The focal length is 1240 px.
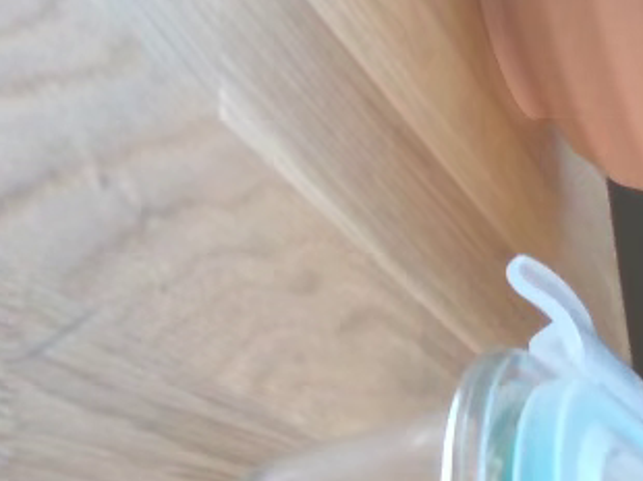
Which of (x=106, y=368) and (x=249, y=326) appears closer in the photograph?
(x=106, y=368)

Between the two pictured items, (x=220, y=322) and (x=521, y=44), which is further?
(x=521, y=44)

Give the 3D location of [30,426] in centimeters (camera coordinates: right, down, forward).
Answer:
(-3.8, 2.4, 16.1)

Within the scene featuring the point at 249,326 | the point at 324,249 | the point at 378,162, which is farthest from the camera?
the point at 378,162

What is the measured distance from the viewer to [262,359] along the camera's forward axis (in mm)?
228

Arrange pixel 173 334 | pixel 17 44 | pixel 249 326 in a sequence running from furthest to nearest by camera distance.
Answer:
pixel 249 326 → pixel 173 334 → pixel 17 44

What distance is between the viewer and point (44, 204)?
0.174m

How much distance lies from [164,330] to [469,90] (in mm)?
230

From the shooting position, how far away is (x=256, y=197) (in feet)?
0.783

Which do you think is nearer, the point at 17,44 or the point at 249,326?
the point at 17,44

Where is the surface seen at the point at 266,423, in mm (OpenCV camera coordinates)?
(-10, 33, 223)

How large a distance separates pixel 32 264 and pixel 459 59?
0.253 metres

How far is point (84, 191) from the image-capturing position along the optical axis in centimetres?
18.4

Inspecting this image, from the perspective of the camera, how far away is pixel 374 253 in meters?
0.292

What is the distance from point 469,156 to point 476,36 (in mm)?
58

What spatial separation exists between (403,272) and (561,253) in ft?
0.626

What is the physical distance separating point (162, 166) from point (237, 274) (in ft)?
0.091

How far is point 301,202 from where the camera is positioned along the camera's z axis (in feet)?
0.849

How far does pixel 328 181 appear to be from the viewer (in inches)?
10.82

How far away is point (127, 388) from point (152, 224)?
29 mm

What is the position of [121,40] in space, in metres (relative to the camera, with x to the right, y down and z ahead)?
(-0.033, -0.033, 0.203)

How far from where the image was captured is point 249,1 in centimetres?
25.4

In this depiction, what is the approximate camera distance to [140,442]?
0.185 meters
